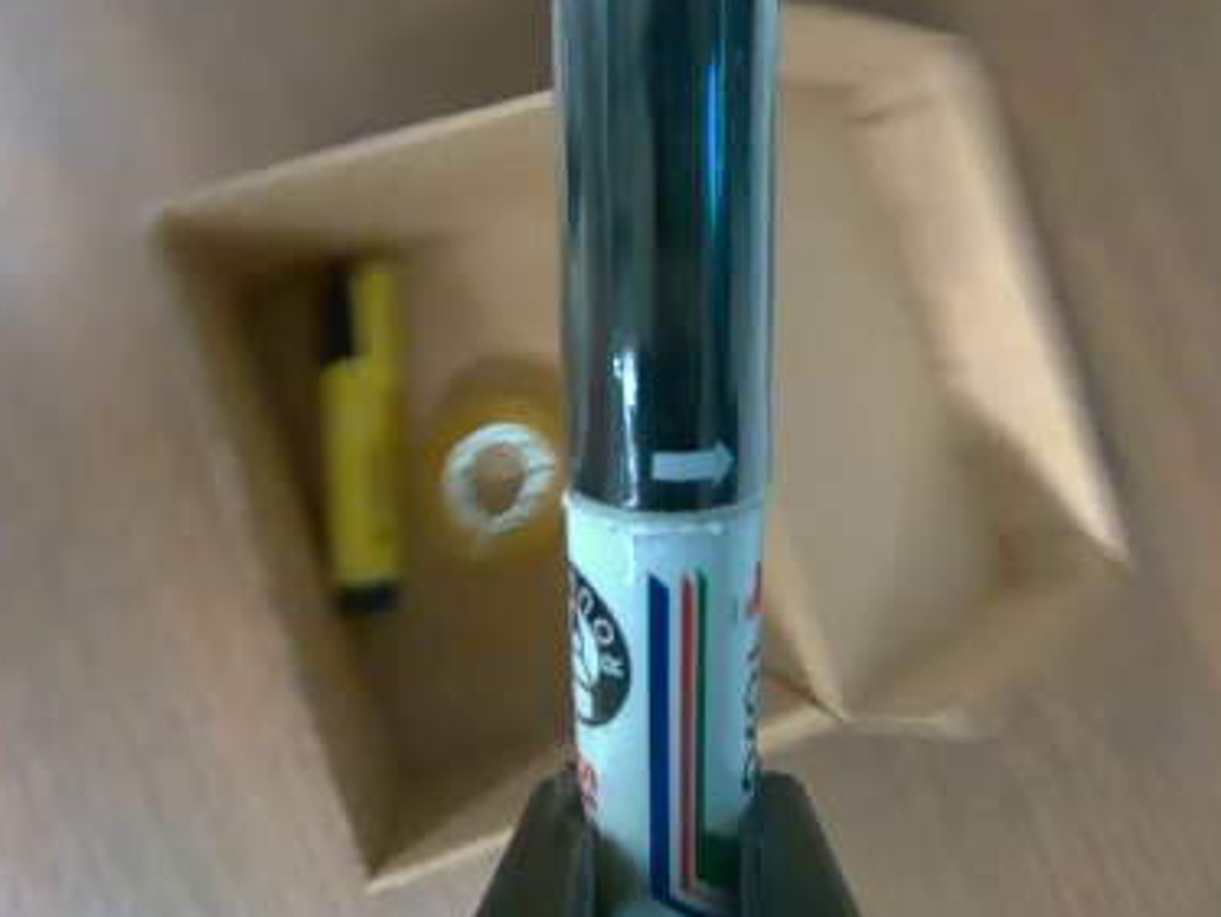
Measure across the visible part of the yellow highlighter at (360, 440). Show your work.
Actual span ≈ 12.0 cm
Edges: (360, 265), (360, 611)
Span in pixels = 611 - 265 = 346 px
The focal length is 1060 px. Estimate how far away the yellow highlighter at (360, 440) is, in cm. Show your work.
Depth = focal length · actual span / span in pixels = 1060 · 12.0 / 346 = 36.8 cm
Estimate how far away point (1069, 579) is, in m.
0.409
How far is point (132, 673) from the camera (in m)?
0.360
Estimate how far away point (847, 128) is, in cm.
40.4
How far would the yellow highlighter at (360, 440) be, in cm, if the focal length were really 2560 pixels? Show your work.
Depth = focal length · actual span / span in pixels = 2560 · 12.0 / 346 = 88.8 cm
